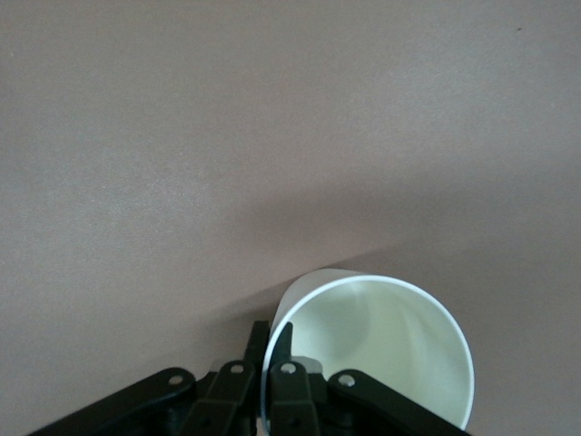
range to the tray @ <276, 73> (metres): No tray in view
pixel <82, 236> to pixel <164, 213> dist (metres): 0.046
cup (x, y): <381, 354>
